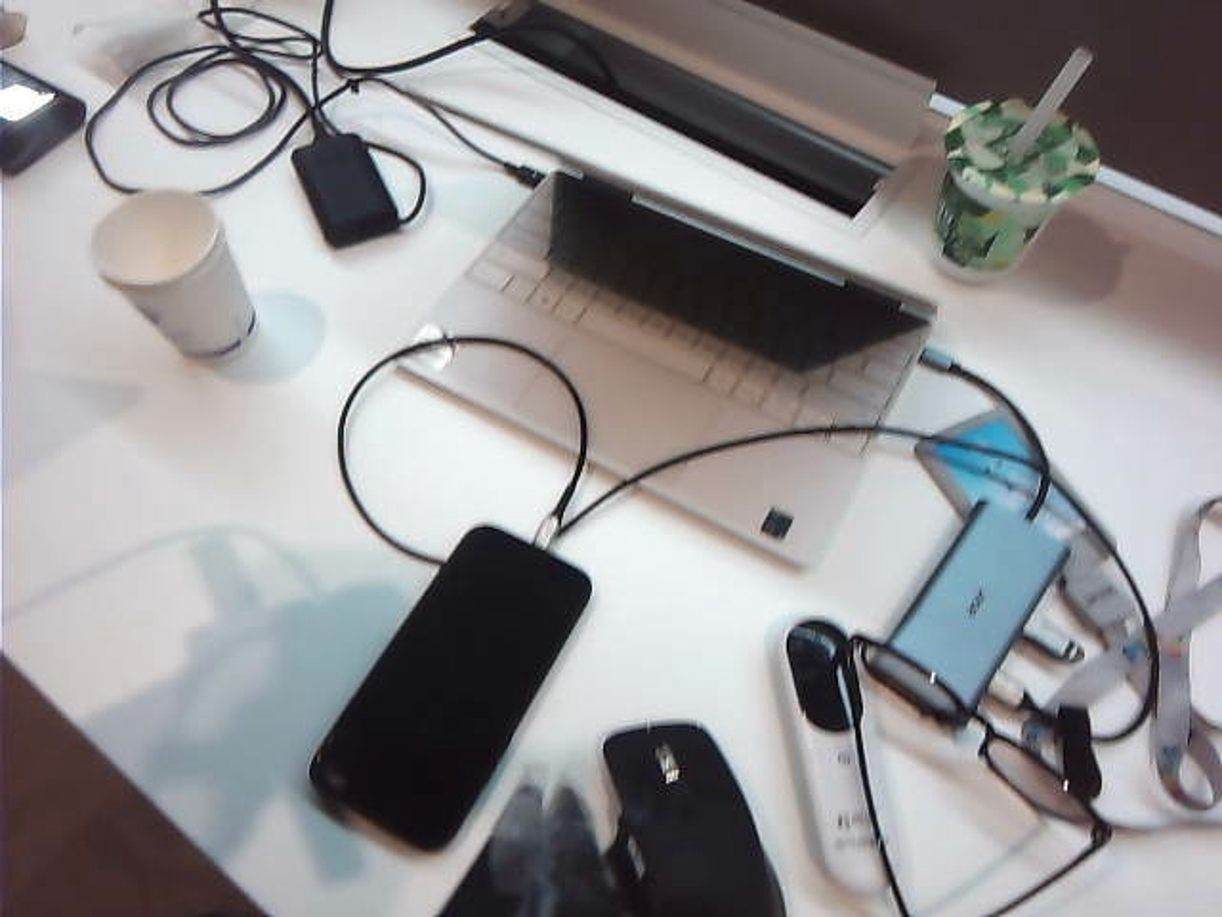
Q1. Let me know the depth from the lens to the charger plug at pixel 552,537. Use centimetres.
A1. 50 cm

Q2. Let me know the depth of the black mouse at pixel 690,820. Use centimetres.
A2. 39 cm

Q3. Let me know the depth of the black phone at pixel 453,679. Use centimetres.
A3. 45 cm

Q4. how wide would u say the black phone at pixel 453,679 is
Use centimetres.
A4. 8 cm

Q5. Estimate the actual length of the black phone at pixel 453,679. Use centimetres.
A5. 16 cm

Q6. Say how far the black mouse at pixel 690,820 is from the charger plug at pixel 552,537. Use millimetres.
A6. 174 mm

